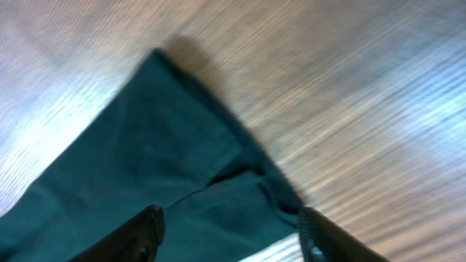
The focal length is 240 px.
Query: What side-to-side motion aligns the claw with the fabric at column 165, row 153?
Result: Roughly 5.4cm left.
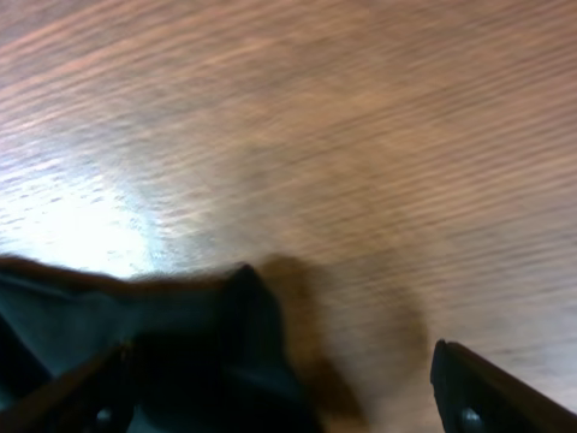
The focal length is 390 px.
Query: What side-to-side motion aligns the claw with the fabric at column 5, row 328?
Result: Roughly 9.7cm left.
